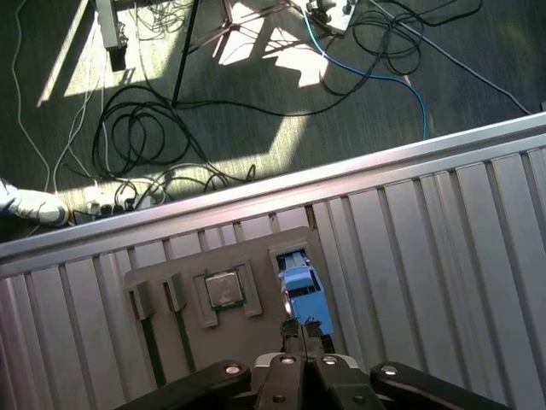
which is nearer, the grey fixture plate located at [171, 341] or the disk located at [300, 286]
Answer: the disk
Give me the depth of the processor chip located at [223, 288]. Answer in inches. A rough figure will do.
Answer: approx. 14 in
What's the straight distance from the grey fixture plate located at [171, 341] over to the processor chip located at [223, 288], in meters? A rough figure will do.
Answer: approx. 0.08 m
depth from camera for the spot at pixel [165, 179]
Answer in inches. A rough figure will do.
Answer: approx. 48 in
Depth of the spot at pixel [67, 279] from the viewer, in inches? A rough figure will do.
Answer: approx. 14 in
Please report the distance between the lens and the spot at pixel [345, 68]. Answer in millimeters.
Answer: approx. 1195 mm
